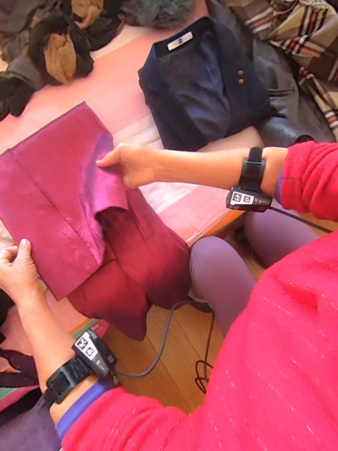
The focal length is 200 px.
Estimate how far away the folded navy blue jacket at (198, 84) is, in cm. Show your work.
Edges: (180, 32), (227, 137)
True size ≈ 28.5 cm
Size in the image = √((227 - 180)² + (137 - 32)²) = 115 px
Distance from the camera = focal length · true size / size in the image = 200 · 28.5 / 115 = 49.6 cm
